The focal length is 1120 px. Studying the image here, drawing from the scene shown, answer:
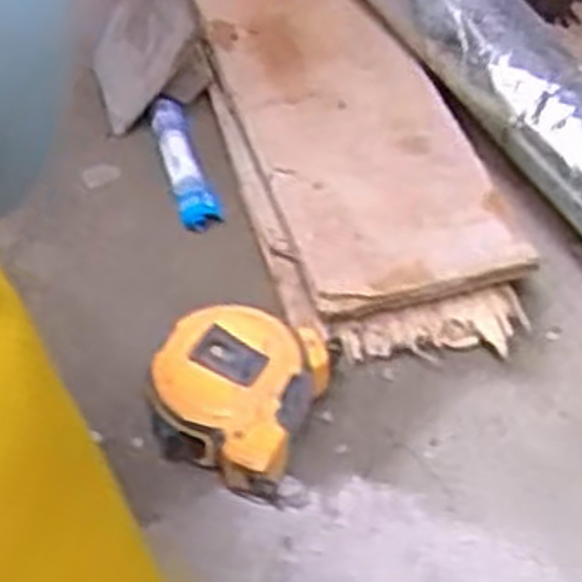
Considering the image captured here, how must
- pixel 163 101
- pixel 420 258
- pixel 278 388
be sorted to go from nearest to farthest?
pixel 278 388, pixel 420 258, pixel 163 101

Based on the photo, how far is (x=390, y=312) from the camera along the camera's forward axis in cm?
57.6

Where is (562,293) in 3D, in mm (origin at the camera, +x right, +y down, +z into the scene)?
(147, 1, 614)

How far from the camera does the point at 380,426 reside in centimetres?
55.7

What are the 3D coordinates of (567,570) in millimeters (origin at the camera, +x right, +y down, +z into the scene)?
(124, 126, 515)

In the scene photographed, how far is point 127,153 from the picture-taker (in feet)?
2.21

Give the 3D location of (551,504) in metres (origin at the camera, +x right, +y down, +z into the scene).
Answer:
(0.123, 0.100, 0.536)

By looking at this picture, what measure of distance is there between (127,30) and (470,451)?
32.8cm

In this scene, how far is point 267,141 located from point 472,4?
5.54 inches

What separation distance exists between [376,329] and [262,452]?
10.4 centimetres

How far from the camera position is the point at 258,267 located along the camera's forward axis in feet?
2.01

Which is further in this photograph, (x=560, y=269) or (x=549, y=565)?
(x=560, y=269)

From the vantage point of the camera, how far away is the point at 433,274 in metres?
0.57

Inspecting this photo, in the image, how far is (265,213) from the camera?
613 millimetres

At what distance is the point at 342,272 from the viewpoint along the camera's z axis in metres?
0.57

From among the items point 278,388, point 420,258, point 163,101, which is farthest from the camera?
point 163,101

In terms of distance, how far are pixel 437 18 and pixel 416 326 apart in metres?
0.19

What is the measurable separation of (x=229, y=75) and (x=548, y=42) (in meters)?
0.19

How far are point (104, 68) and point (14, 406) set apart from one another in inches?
20.98

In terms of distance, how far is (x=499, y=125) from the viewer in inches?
24.78

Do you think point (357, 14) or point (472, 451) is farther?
point (357, 14)

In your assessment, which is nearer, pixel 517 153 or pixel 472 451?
pixel 472 451

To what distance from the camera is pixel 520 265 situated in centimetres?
58.1
